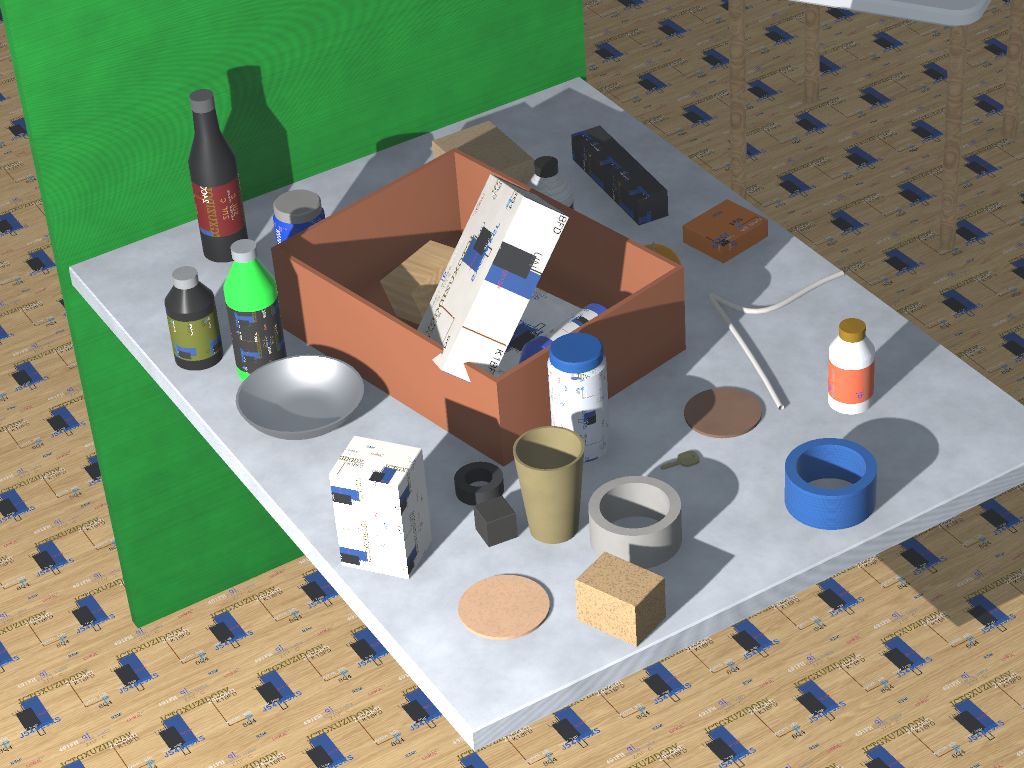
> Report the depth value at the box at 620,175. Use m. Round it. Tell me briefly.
About 3.2 metres.
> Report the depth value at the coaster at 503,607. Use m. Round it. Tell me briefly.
About 2.6 metres.
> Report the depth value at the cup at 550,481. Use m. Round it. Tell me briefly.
About 2.6 metres.
